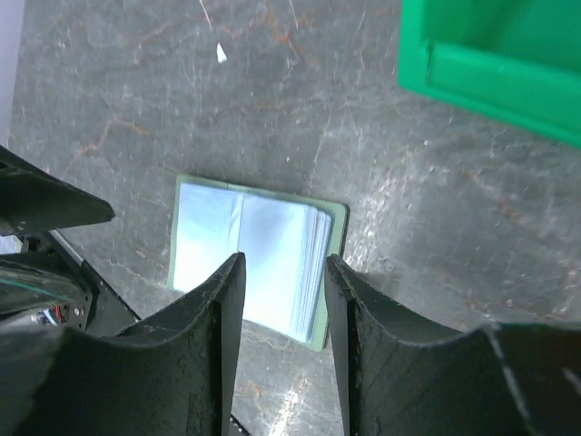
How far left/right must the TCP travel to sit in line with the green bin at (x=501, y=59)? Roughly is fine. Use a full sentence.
The side offset from the fingertips to the green bin at (x=501, y=59) works out to 0.09 m right.
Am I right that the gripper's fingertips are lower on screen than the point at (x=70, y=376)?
No.
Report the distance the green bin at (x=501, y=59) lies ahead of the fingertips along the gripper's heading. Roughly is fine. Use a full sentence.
The gripper's remaining advance to be level with the green bin at (x=501, y=59) is 0.06 m.
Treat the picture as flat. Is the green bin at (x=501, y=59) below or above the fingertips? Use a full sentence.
The green bin at (x=501, y=59) appears above the fingertips in the picture.
